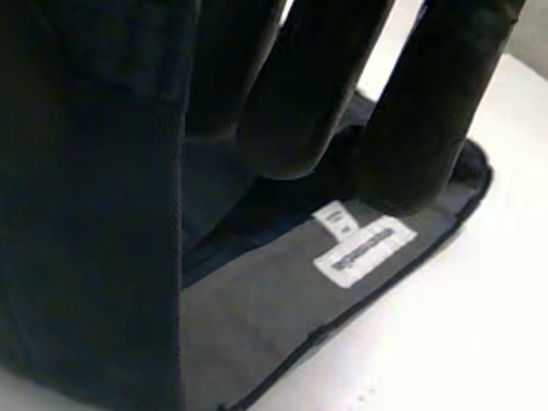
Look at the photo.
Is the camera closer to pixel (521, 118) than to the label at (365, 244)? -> no
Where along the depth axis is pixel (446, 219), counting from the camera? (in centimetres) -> It's roughly 36.3 centimetres from the lens.
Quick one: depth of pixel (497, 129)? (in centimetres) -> Close to 53.2 centimetres.
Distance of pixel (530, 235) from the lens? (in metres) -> 0.416 metres.
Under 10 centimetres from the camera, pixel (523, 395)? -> no
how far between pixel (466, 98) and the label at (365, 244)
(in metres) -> It's about 0.202 metres.
